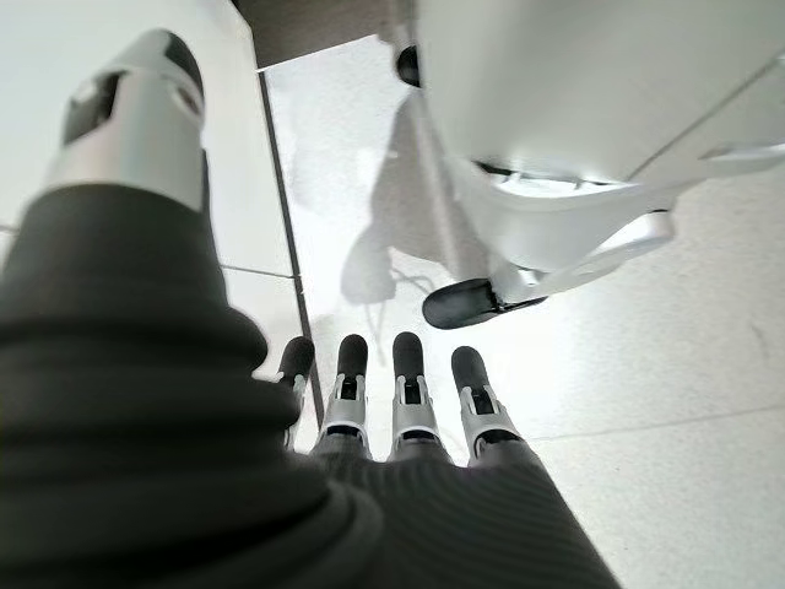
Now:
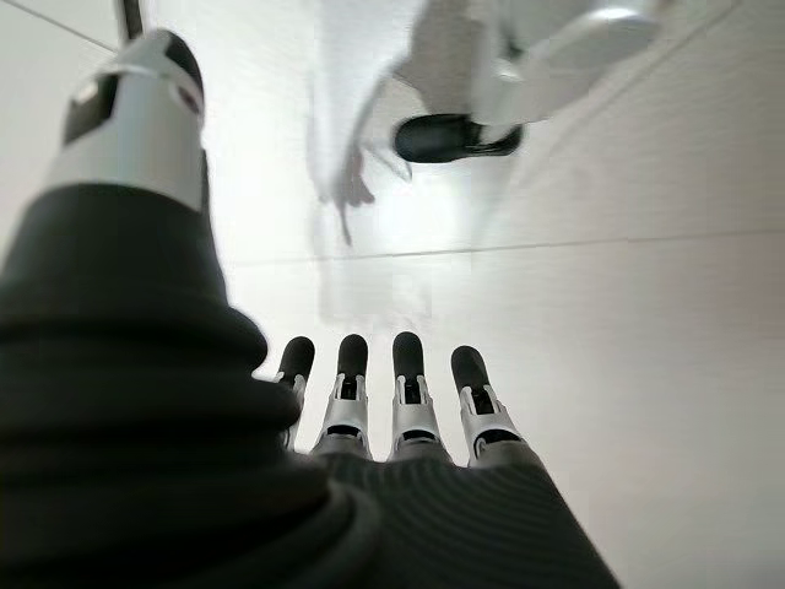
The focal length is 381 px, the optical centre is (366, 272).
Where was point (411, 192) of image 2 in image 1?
[572, 378]
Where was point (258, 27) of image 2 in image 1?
[393, 249]
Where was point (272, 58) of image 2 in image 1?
[408, 271]
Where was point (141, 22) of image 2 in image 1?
[298, 262]
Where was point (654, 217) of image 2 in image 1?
out of view
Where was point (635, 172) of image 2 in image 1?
out of view
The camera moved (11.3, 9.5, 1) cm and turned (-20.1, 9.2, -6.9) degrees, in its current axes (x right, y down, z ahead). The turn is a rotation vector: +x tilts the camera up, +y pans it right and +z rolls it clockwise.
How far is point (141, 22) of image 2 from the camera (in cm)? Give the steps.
Same point in image 1: (298, 262)
Lens distortion: too large to triangulate
Depth by eye ≈ 51.5 cm
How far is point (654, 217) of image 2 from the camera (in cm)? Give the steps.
Same point in image 1: out of view, so can't triangulate
Depth by eye ≈ 61.5 cm
